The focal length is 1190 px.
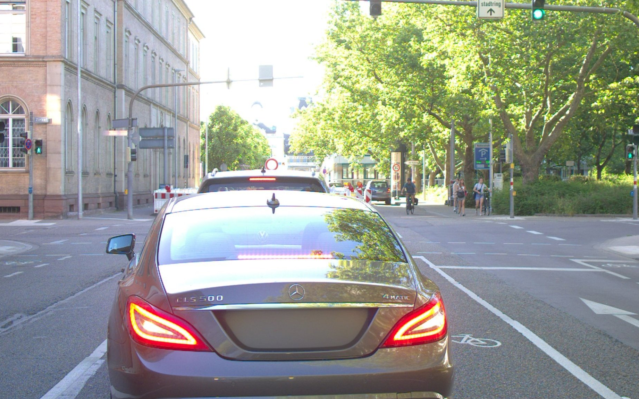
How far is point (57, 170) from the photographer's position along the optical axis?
44.3m

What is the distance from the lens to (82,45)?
46.8m

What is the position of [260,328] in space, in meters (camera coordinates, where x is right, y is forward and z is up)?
(-0.28, 5.70, -0.62)

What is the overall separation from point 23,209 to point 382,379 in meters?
40.5

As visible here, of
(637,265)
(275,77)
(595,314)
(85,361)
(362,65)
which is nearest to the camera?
(85,361)

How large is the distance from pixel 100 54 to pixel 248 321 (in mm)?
45689

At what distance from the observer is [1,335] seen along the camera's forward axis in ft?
39.3

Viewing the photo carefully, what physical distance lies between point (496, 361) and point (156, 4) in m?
58.0

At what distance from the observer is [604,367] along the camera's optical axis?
388 inches

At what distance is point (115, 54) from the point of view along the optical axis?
5383cm

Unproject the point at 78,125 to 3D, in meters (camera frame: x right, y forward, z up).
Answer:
(-9.44, 46.54, 2.88)

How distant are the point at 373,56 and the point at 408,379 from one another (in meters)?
66.1

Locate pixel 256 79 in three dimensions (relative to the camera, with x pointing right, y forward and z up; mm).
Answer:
(-2527, 47871, 4808)

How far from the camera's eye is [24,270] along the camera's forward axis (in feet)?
67.8

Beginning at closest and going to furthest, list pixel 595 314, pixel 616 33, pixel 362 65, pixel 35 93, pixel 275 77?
1. pixel 595 314
2. pixel 35 93
3. pixel 275 77
4. pixel 616 33
5. pixel 362 65

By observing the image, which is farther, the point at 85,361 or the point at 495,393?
the point at 85,361

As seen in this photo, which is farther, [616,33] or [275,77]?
[616,33]

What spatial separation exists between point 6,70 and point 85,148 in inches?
180

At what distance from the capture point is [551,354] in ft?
34.3

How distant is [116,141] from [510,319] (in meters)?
42.7

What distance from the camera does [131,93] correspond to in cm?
5668

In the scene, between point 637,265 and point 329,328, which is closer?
point 329,328

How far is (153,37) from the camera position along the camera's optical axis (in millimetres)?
64146
